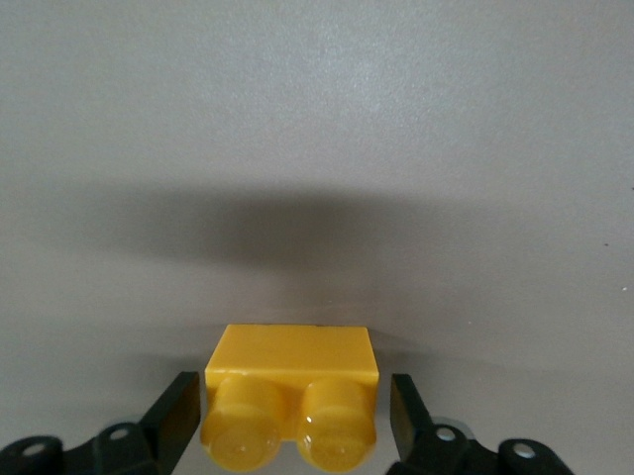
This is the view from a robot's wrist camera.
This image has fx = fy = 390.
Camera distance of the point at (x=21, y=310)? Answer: Roughly 16.5 cm.
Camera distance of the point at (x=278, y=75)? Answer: Roughly 14.7 cm.
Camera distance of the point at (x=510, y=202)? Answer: Roughly 16.1 cm.
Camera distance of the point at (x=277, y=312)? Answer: Roughly 16.9 cm.
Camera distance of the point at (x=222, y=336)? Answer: Roughly 15.8 cm.
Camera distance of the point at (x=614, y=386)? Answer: Roughly 18.2 cm.
